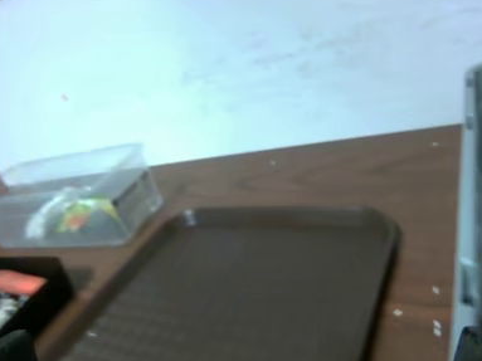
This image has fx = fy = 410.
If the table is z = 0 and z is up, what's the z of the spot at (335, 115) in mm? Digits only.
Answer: 39
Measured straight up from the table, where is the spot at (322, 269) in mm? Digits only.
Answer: 0
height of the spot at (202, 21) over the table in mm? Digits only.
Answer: 213
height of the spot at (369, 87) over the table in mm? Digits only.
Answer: 71
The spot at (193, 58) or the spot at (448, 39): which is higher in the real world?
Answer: spot at (193, 58)
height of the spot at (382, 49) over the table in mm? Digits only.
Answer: 117
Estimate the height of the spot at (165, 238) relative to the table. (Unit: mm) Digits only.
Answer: 0
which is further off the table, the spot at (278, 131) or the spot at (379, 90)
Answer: spot at (379, 90)
